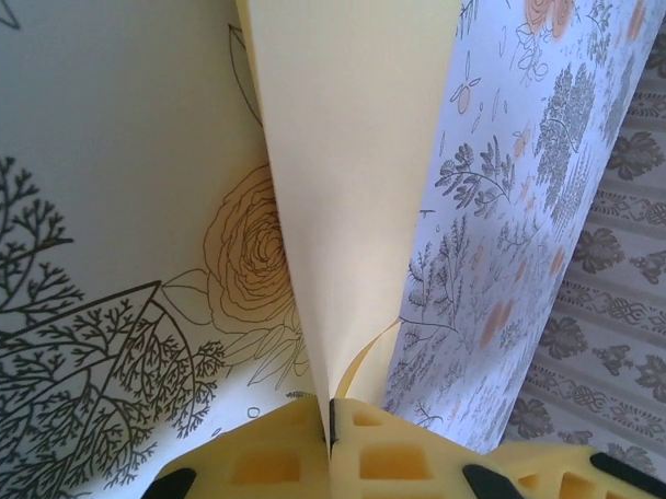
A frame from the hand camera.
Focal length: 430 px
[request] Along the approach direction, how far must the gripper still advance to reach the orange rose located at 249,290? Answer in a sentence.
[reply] It's 0.015 m.
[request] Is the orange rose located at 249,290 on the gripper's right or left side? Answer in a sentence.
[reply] It's left for the orange rose located at 249,290.
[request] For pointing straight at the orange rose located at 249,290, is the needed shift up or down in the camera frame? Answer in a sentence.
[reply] Camera frame says up.
